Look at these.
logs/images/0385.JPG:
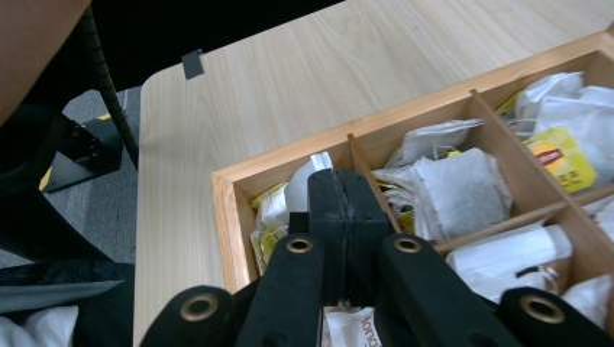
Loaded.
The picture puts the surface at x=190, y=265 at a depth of 9.1in.
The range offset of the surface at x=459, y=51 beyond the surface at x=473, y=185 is 5.4in.
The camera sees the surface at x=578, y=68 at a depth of 6.6in.
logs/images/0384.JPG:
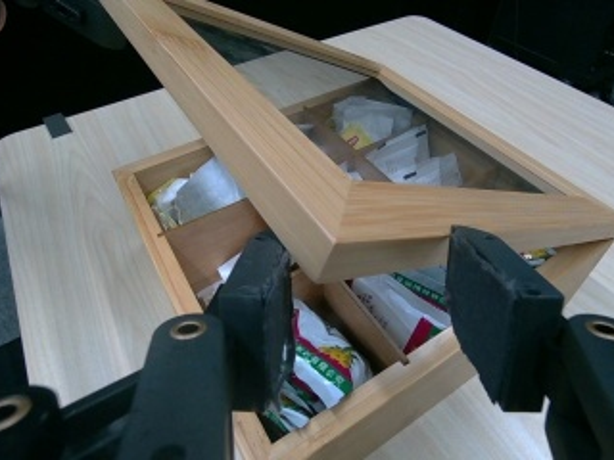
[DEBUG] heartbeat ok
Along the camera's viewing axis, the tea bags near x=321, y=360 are 7.5in out.
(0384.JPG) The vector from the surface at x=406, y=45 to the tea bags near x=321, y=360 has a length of 20.2in.
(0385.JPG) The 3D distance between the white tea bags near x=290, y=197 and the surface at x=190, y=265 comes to 4.5in.
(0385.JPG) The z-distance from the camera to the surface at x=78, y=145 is 47.0in.
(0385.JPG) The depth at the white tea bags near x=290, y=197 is 6.5in.
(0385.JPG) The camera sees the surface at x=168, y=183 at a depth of 10.9in.
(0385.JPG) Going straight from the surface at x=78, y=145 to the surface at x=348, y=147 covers 53.6in.
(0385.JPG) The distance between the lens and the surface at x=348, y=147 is 6.8in.
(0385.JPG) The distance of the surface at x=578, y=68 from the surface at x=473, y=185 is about 3.7in.
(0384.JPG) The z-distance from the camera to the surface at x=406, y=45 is 22.5in.
